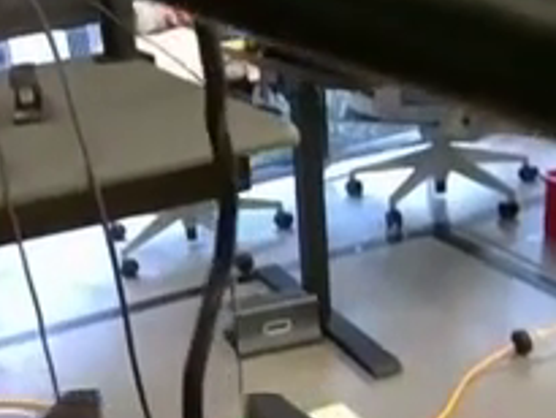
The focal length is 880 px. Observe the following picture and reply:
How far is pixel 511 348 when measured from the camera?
2.371 meters

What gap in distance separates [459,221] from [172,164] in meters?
2.469

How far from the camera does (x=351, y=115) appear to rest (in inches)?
136.36

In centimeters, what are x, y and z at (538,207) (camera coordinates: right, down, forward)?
(85.4, 0.4, 321.2)

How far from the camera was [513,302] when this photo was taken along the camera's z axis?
2.608 metres

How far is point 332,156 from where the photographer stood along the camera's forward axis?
3528 mm

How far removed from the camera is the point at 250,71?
2571mm

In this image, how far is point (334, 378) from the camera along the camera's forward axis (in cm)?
228.0

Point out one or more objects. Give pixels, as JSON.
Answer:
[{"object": "cord", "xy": [196, 413]}]

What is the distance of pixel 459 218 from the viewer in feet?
10.434

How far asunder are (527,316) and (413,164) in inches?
37.24

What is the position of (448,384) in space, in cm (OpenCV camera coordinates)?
(40.3, 42.9, 223.2)

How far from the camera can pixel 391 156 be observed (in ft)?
11.318
